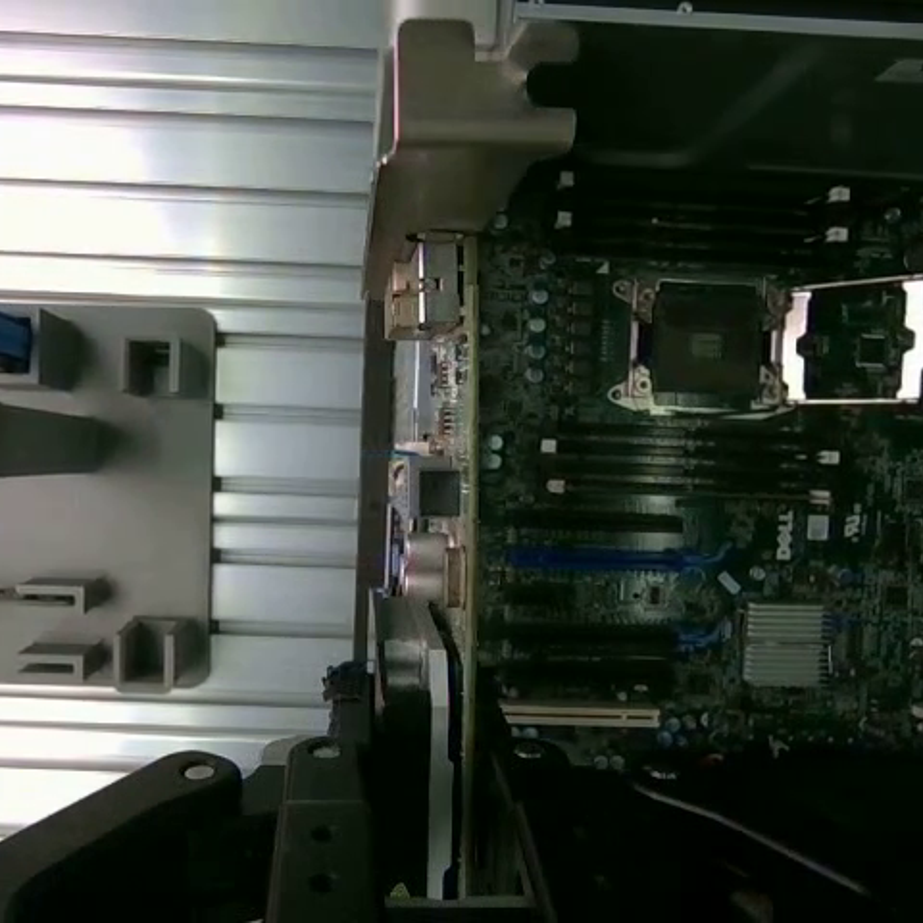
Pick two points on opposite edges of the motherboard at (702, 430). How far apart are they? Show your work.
True size ≈ 30.3 cm
Endpoints: (683, 751), (718, 181)
Size in the image = √((718 − 683)² + (751 − 181)²) = 571 px
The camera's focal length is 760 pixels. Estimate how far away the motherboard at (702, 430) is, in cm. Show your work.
Distance = focal length × true size / size in the image = 760 × 30.3 / 571 = 40.3 cm
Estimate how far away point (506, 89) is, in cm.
10.8
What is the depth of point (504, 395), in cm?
39.9
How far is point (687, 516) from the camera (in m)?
0.402
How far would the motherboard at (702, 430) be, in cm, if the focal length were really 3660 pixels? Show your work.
Distance = focal length × true size / size in the image = 3660 × 30.3 / 571 = 194.2 cm
